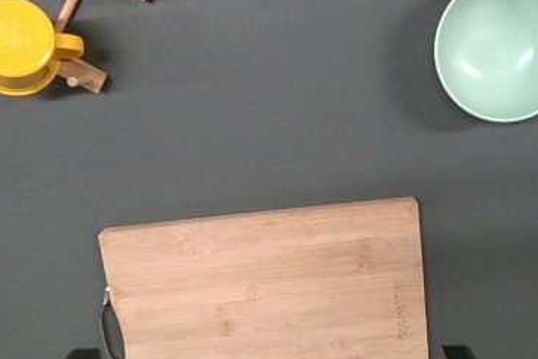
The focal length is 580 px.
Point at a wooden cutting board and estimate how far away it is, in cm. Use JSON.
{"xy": [283, 315], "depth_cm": 60.9}
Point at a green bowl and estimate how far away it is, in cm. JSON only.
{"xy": [507, 45], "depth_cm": 55.6}
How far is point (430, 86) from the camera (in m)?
0.574
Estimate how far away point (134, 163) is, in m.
0.589
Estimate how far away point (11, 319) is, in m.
0.623
